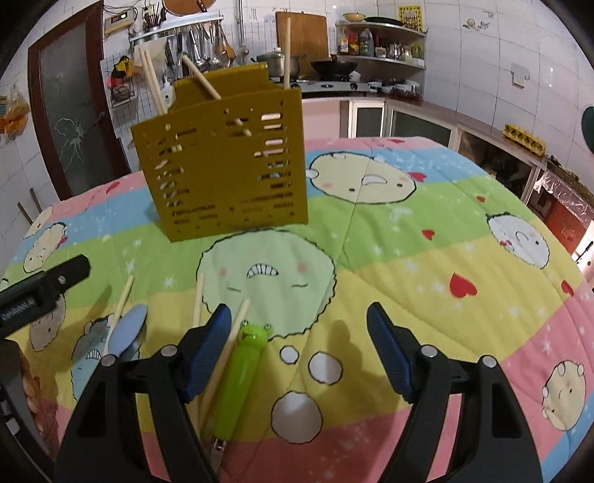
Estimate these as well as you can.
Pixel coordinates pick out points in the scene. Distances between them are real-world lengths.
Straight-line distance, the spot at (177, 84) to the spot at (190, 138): 100 mm.
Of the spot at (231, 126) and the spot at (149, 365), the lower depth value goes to the spot at (149, 365).
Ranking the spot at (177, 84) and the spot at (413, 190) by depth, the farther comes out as the spot at (413, 190).
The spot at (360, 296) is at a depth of 162 mm.
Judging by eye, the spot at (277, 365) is 128 mm from the camera.
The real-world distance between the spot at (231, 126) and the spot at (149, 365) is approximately 172 mm.
